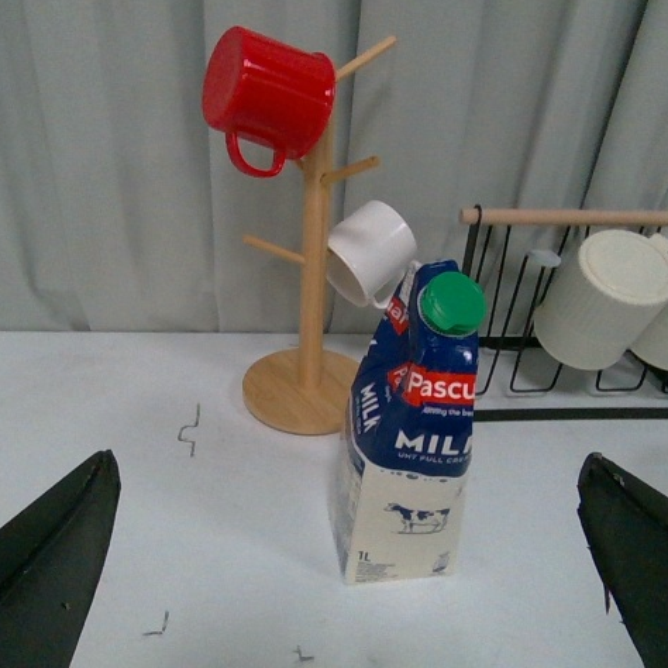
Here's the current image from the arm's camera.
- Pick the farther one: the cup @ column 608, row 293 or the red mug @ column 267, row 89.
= cup
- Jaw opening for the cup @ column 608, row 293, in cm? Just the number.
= 7.7
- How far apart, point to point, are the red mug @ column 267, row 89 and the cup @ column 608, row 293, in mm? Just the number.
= 287
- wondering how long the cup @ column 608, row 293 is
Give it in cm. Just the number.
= 12.9
